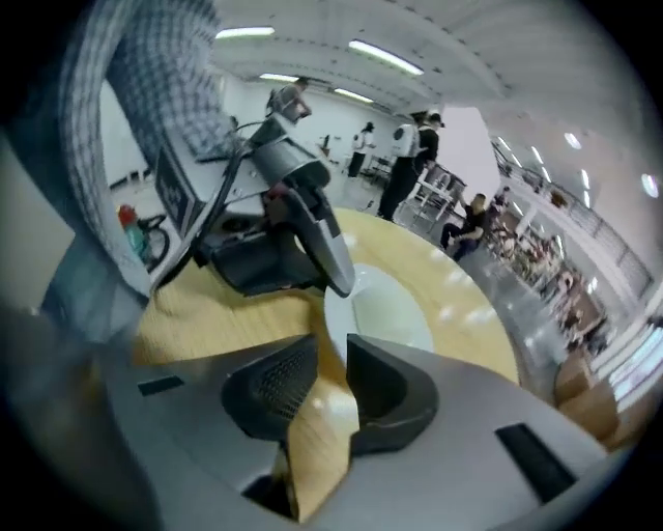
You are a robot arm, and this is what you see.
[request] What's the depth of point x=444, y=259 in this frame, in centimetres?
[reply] 33.6 centimetres from the camera.
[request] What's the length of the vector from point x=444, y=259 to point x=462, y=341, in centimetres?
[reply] Roughly 22.0 centimetres in a straight line.
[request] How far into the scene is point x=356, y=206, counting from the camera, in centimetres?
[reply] About 247.5 centimetres.
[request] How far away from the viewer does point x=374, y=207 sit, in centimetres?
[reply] Somewhere near 269.4 centimetres.
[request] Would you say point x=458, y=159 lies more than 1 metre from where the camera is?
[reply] Yes.
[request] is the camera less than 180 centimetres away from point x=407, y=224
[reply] No.
